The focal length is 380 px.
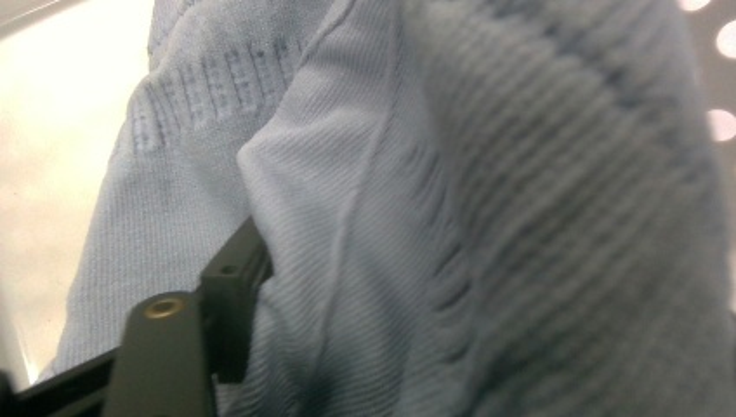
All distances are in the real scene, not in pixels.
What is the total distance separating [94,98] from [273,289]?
100mm

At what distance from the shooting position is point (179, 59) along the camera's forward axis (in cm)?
10.0

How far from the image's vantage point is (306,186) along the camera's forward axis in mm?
86

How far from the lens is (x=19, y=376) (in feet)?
0.284

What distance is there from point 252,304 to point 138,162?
0.173ft

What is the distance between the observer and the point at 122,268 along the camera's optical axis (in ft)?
0.290

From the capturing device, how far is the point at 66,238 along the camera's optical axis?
109 mm

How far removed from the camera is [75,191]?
11.3 centimetres

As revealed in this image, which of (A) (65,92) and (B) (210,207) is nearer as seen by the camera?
(B) (210,207)

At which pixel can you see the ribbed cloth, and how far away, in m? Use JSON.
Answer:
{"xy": [365, 228], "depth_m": 0.081}

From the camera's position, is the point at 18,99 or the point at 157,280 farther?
the point at 18,99

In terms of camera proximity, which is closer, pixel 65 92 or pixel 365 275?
pixel 365 275

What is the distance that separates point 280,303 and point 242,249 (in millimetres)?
14

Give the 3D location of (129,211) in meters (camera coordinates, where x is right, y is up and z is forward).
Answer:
(-0.059, -0.001, 0.092)

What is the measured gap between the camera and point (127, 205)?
9.3 centimetres

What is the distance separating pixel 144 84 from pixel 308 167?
0.172ft

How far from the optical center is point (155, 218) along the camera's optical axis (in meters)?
0.093

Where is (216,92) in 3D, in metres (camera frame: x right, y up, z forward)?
(-0.041, 0.031, 0.102)
